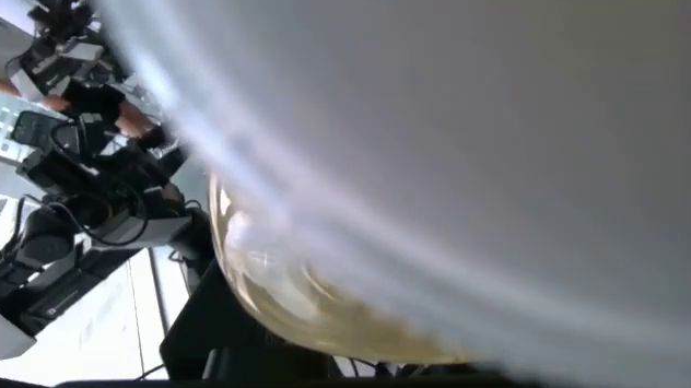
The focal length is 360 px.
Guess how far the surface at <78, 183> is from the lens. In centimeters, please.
Looks like 46.3 cm.
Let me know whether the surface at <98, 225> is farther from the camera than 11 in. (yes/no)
Yes.
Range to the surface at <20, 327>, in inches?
That's 20.0 in.
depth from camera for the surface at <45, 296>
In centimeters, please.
The camera is 51.1 cm from the surface at <45, 296>.
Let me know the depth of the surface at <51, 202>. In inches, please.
The surface at <51, 202> sits about 18.0 in away.
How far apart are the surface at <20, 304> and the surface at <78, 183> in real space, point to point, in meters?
Approximately 0.206 m.
